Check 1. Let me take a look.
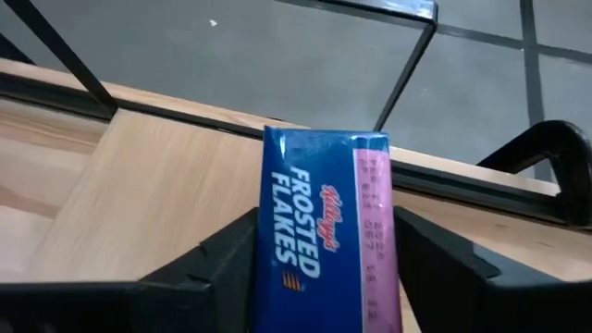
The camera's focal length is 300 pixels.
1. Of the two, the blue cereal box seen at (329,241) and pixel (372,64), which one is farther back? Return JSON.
{"value": "pixel (372,64)"}
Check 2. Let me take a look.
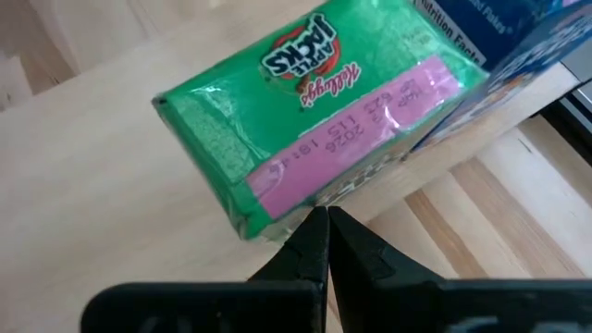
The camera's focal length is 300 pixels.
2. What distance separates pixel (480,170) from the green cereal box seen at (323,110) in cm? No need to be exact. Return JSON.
{"value_cm": 21}
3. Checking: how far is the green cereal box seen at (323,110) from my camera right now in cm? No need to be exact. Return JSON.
{"value_cm": 7}
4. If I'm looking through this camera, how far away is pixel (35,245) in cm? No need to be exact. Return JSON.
{"value_cm": 19}
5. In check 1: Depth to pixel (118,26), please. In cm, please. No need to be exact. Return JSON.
{"value_cm": 144}
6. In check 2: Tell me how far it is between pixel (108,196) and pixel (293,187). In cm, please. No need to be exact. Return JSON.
{"value_cm": 18}
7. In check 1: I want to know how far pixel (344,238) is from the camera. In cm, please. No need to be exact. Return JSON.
{"value_cm": 8}
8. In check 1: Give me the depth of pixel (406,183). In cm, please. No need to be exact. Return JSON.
{"value_cm": 26}
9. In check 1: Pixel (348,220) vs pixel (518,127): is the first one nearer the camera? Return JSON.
{"value": true}
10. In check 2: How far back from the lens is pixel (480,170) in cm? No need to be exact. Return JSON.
{"value_cm": 24}
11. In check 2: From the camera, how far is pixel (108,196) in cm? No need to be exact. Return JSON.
{"value_cm": 20}
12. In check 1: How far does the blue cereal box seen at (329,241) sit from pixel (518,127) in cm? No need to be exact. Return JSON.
{"value_cm": 158}
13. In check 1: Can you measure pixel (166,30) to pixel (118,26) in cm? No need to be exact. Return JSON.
{"value_cm": 23}
